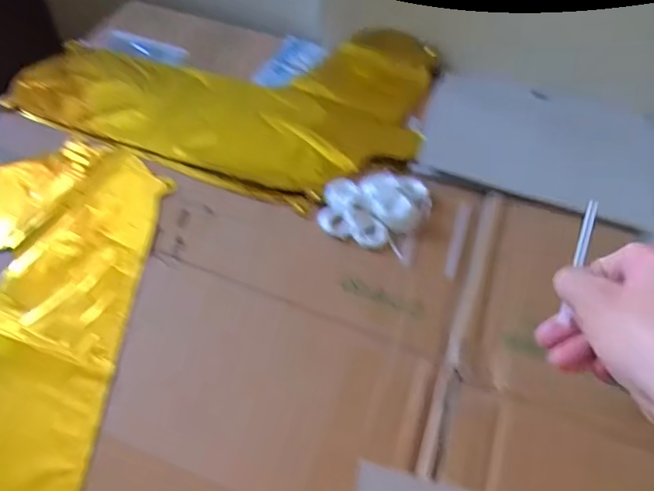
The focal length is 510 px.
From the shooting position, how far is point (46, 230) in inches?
15.53

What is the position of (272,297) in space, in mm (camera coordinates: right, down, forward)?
(-41, 38, 376)

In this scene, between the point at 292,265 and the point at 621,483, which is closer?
the point at 621,483

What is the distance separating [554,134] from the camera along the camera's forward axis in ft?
1.852

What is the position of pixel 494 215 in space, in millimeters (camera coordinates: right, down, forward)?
(141, -25, 443)

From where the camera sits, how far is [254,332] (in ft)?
1.158

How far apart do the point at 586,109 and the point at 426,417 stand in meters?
0.391

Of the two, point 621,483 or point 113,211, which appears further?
point 113,211

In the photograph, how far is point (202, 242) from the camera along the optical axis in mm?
402

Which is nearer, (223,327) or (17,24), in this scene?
(223,327)

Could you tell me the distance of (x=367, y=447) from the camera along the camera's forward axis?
0.320 m

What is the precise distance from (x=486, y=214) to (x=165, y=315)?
27.4 cm

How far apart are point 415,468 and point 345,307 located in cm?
11.7

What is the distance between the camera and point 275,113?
1.641ft

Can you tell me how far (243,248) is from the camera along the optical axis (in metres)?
0.399

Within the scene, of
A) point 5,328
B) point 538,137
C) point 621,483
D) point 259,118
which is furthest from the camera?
point 538,137

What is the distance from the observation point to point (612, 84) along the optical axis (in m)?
0.540

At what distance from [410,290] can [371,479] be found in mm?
141

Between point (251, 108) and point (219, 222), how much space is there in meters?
0.144

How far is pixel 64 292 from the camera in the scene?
365mm

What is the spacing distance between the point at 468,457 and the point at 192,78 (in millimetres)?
438

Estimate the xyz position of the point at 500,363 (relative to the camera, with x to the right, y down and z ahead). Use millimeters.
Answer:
(119, 82, 361)

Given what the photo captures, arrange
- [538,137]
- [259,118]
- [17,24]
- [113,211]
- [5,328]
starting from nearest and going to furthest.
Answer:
[5,328] < [113,211] < [259,118] < [538,137] < [17,24]
